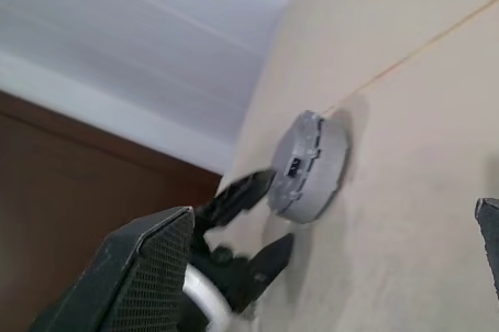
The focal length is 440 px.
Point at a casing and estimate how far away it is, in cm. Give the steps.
Location: (309, 164)
Edge pixels: (291, 221), (322, 117)
Apparent size = √((322 − 291)² + (221 − 117)²) = 109 px
Physical size ≈ 8.3 cm
Depth = focal length × physical size / apparent size = 440 × 8.3 / 109 = 33.5 cm
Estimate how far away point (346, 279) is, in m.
0.261
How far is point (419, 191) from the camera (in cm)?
22.5
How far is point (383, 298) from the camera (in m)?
0.222
